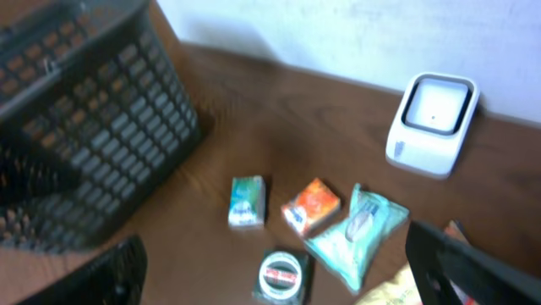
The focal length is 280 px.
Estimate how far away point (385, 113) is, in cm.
48.5
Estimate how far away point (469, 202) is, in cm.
36.1
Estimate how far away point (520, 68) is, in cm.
36.2
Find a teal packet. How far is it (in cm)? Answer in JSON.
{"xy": [344, 246], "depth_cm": 33.8}
